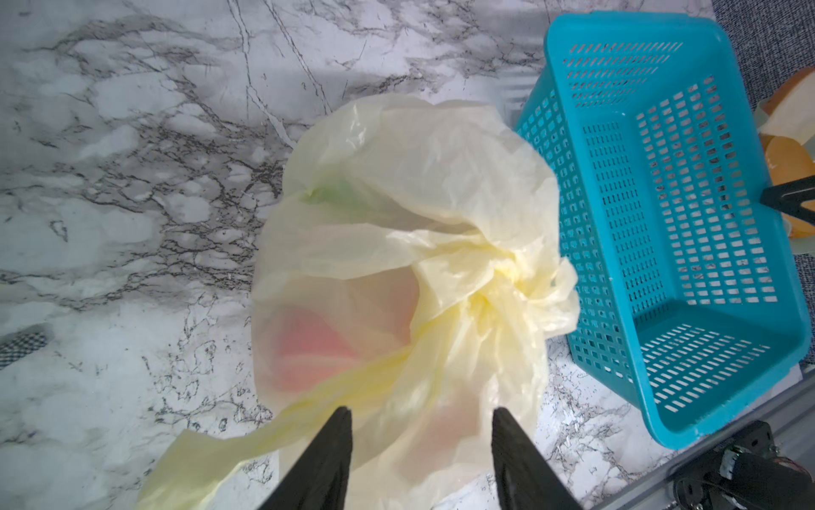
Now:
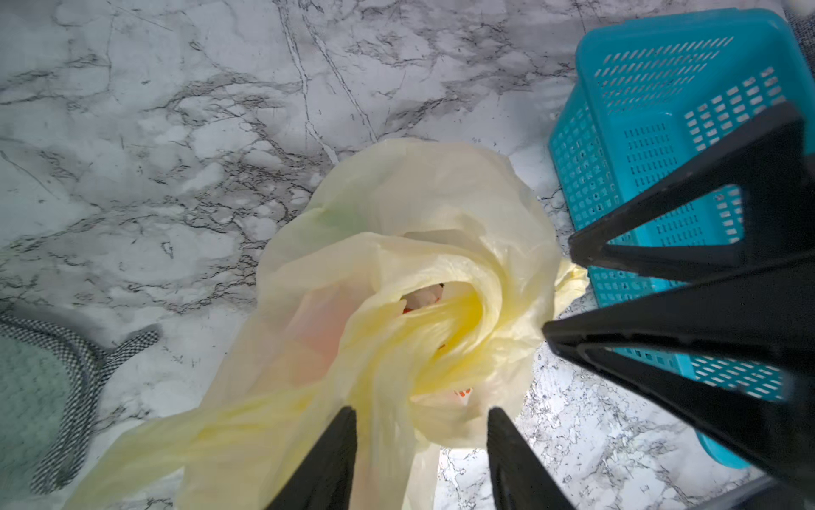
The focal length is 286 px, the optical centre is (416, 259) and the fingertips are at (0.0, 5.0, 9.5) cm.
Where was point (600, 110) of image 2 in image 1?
[565, 101]
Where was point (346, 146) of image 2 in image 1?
[296, 119]
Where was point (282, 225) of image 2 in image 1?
[217, 206]
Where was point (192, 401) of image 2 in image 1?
[95, 418]
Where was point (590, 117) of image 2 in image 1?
[556, 106]
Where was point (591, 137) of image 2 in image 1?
[556, 128]
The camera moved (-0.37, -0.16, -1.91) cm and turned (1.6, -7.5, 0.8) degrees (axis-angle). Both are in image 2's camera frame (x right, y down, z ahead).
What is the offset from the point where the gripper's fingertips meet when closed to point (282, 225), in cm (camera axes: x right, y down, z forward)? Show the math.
In image 1: (217, 206)
Lens distortion: small
Without the rotation = (217, 206) rotated by (-1.6, 7.5, -0.8) degrees = (268, 220)
Disparity in x = 268 − 282 = -14 px
Pixels from centre = 268 − 416 = -148 px
Depth = (focal length × move right − pixels from centre × move ahead) / disparity = (286 × (-0.37) − (-148) × (-1.91)) / (-14) = (-105.82 − 282.68) / (-14) = -388.5 / (-14) = 27.8 cm
Right of the camera ≈ -13.1 cm
Down from the camera ≈ -3.1 cm
Offset = (right, down, depth) − fingertips = (-13.1, -3.1, 27.8) − (0.0, 5.0, 9.5) = (-13.1, -8.1, 18.3) cm
Would the fingertips close on that exact spot? no
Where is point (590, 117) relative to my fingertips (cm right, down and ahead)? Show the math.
In image 1: (556, 106)
Lens distortion: small
Without the rotation = (556, 106) rotated by (-1.6, 7.5, -0.8) degrees = (601, 103)
Disparity in y = 103 − 117 = -14 px
Pixels from centre = 103 − 259 = -156 px
Depth = (focal length × move down − pixels from centre × move ahead) / disparity = (286 × (-0.16) − (-156) × (-1.91)) / (-14) = (-45.76 − 297.96) / (-14) = -343.72 / (-14) = 24.6 cm
Right of the camera ≈ 15.0 cm
Down from the camera ≈ -11.5 cm
Offset = (right, down, depth) − fingertips = (15.0, -11.5, 24.6) − (0.0, 5.0, 9.5) = (15.0, -16.5, 15.1) cm
Would the fingertips close on that exact spot? no
